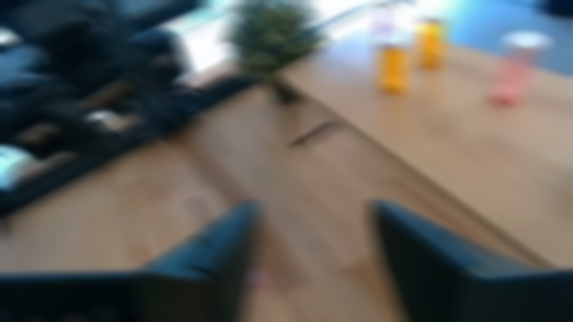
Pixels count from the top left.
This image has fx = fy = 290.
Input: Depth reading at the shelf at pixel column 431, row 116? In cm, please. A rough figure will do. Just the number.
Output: 29
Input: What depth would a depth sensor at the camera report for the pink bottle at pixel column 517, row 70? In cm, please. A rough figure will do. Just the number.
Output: 26
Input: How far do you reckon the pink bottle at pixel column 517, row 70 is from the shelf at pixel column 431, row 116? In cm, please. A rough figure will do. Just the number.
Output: 8
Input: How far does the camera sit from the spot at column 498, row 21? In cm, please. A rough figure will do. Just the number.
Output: 220
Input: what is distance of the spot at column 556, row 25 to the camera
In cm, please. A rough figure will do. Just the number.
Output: 201
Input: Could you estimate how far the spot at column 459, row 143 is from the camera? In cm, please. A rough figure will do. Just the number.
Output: 26
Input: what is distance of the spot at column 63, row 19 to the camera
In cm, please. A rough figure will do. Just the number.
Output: 26
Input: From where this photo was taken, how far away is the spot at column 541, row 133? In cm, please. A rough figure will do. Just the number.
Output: 25
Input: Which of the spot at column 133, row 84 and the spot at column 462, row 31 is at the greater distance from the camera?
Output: spot at column 462, row 31
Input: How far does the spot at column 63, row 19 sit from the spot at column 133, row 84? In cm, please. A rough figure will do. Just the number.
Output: 8
